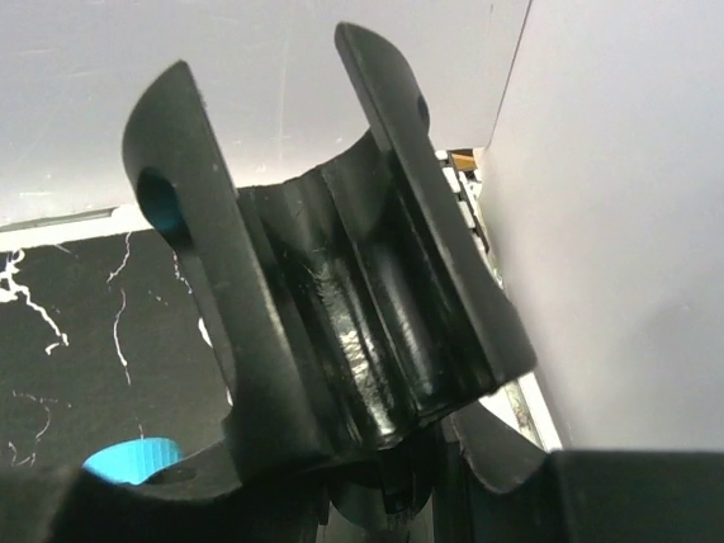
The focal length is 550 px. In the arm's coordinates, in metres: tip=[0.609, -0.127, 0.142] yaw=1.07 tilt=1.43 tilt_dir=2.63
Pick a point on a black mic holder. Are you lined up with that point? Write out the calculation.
Black mic holder: at (368, 317)
Where the gripper would land, going straight down: (382, 375)
Error right in the picture: about -0.004 m
Error up in the picture: about -0.025 m (measured parallel to the ground, though from here the point appears above the landing spot)
Picture right, in the arm's axes = (cos(yaw), sin(yaw)) = (cos(1.07), sin(1.07)) = (0.480, 0.877)
Picture up, in the arm's axes = (-sin(yaw), cos(yaw)) = (-0.877, 0.480)
Move = error right * picture right + error up * picture up = -0.004 * (0.480, 0.877) + (-0.025) * (-0.877, 0.480) = (0.020, -0.016) m
Goal = tip + move = (0.609, -0.127) + (0.020, -0.016) = (0.629, -0.143) m
Length of the move = sqrt(0.020^2 + (-0.016)^2) = 0.026 m
Lined up (within 0.02 m)? 0.026 >= 0.02, so no
